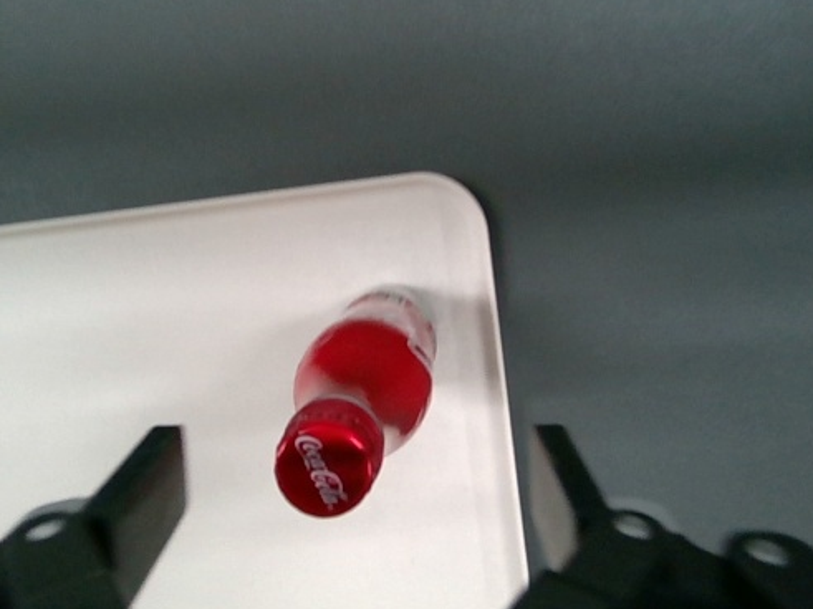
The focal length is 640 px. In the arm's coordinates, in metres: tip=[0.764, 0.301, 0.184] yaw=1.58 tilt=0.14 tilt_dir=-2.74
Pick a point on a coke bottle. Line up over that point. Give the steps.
Coke bottle: pixel (355, 396)
Going straight down, the gripper lands at: (382, 359)
Offset right in the picture: about -0.007 m
Offset up in the picture: about -0.008 m
Picture right, in the arm's axes = (cos(yaw), sin(yaw)) = (cos(1.58), sin(1.58)) = (-0.009, 1.000)
Picture up, in the arm's axes = (-sin(yaw), cos(yaw)) = (-1.000, -0.009)
Move = offset right * picture right + offset up * picture up = -0.007 * (-0.009, 1.000) + (-0.008) * (-1.000, -0.009) = (0.008, -0.007) m
Goal = tip + move = (0.764, 0.301) + (0.008, -0.007) = (0.772, 0.294) m
Length of the move = sqrt(0.008^2 + (-0.007)^2) = 0.011 m
Lined up already (within 0.02 m)? 0.011 < 0.02, so yes
